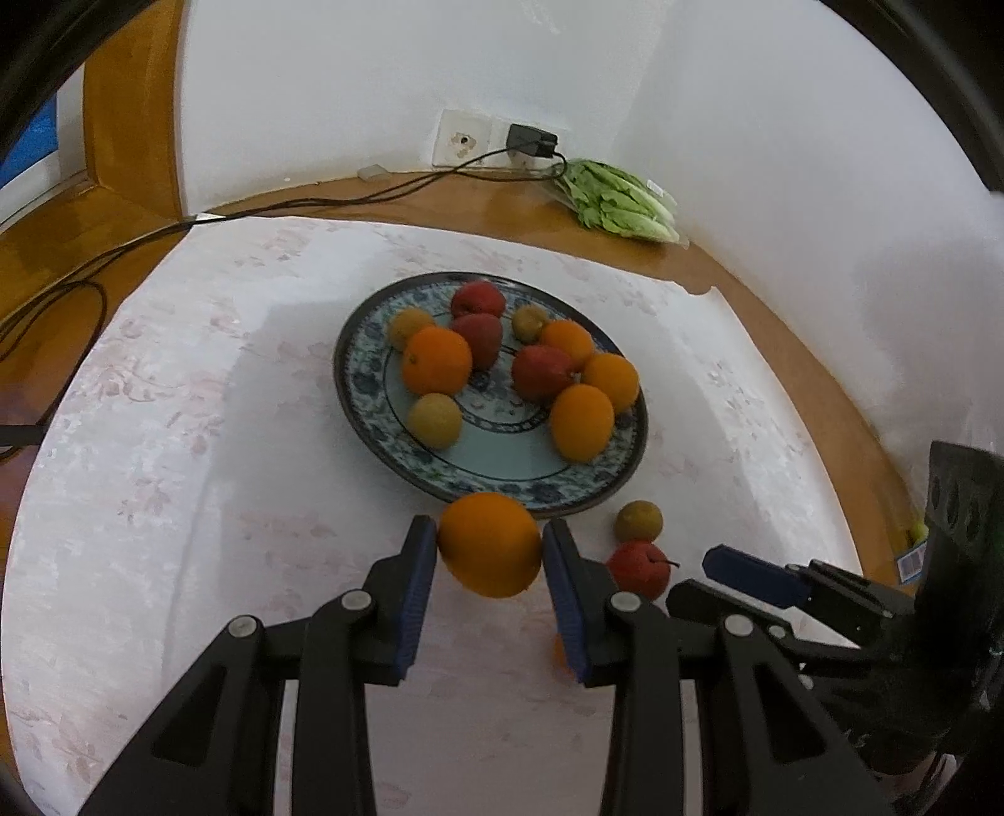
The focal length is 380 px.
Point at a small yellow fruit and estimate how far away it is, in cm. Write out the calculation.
Location: (433, 420)
Edge pixels: (416, 401), (456, 440)
Apparent span = √((456 − 416)² + (440 − 401)²) = 56 px
Physical span ≈ 2.5 cm
Depth = focal length × physical span / apparent span = 380 × 2.5 / 56 = 17.0 cm
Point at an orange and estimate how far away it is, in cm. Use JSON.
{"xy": [489, 539], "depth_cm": 11.4}
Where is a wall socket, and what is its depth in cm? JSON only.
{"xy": [465, 134], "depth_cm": 42.3}
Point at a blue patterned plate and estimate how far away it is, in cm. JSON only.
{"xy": [503, 451], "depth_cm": 18.8}
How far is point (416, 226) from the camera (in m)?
0.333
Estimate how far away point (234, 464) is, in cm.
14.9
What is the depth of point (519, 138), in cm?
44.6
